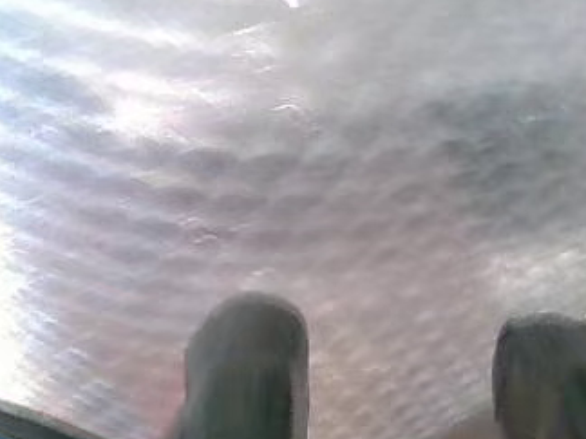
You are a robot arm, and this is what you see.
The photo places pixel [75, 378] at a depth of 17.4 centimeters.
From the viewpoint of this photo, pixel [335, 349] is 16.8 centimeters away.
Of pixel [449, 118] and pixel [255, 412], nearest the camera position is pixel [255, 412].
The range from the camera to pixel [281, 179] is 13.1 centimeters.
